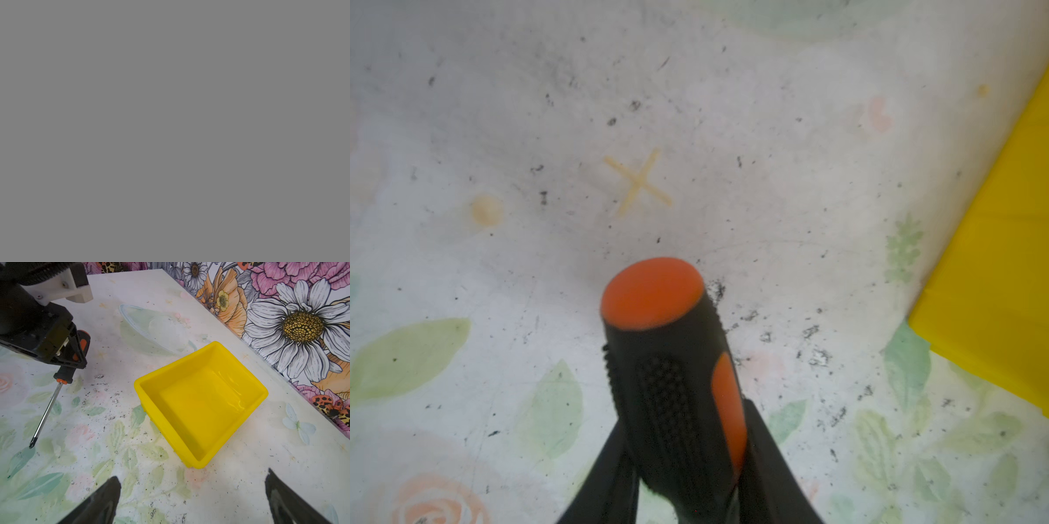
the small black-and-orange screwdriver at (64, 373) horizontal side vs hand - Left.
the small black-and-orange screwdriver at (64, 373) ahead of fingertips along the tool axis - 179 mm.
